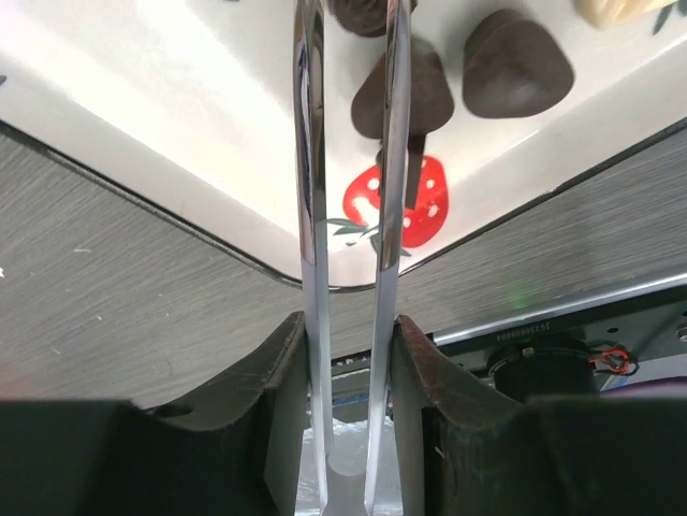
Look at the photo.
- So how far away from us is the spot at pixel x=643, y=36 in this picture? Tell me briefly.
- About 0.143 metres.
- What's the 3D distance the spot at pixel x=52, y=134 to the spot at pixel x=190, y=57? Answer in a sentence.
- It comes to 0.064 metres.
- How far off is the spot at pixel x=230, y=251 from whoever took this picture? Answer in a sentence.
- The depth is 0.223 metres.
